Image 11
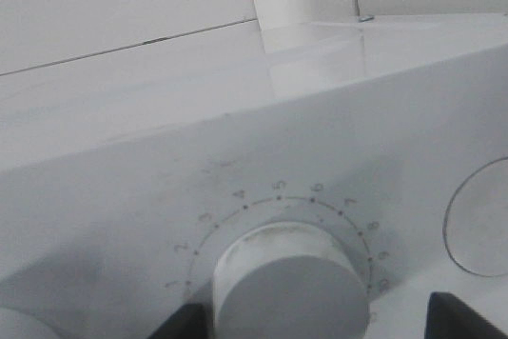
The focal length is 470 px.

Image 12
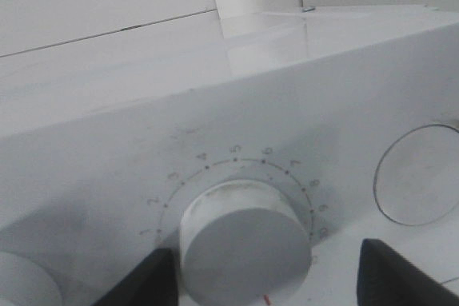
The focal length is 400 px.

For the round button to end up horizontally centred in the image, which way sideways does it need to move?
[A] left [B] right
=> A
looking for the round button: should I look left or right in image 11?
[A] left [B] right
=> B
